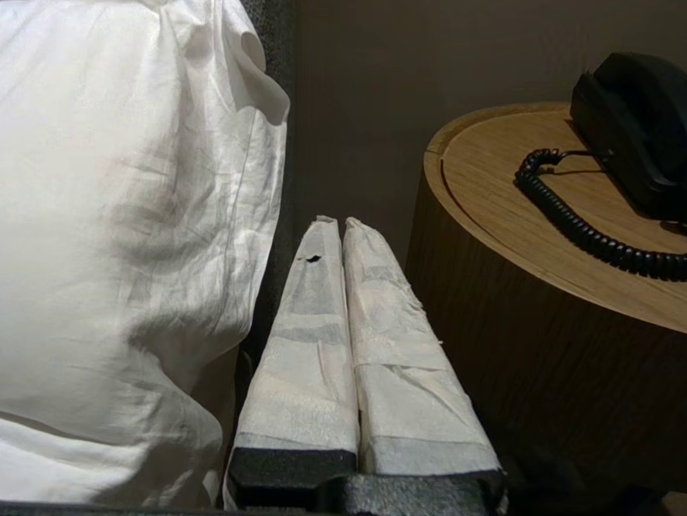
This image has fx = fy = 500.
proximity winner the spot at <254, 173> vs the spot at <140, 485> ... the spot at <140, 485>
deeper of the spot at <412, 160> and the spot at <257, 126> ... the spot at <412, 160>
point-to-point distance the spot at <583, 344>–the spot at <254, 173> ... 27.4 cm
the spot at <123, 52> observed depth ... 36.9 cm
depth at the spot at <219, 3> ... 41.8 cm
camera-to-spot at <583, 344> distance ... 36.3 cm
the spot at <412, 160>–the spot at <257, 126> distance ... 41.2 cm
